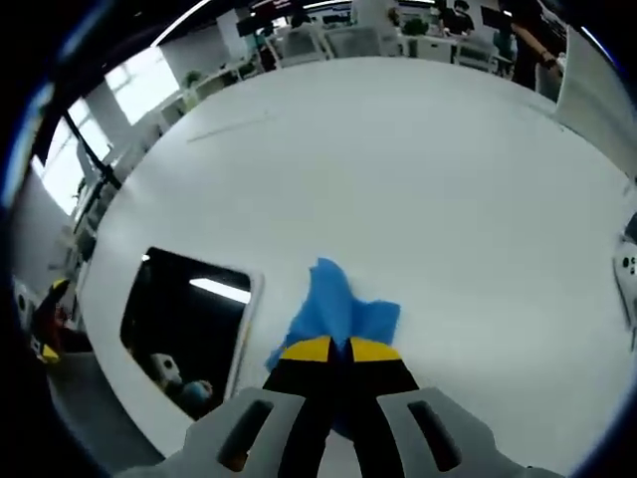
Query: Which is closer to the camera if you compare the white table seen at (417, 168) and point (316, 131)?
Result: the white table seen at (417, 168)
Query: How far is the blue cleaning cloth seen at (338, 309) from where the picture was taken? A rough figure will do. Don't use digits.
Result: twelve centimetres
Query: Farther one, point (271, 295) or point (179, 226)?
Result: point (179, 226)
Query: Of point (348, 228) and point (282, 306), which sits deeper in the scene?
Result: point (348, 228)
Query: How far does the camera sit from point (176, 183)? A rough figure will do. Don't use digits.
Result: thirty-one centimetres
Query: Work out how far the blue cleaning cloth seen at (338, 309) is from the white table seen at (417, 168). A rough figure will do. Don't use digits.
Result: eighteen centimetres
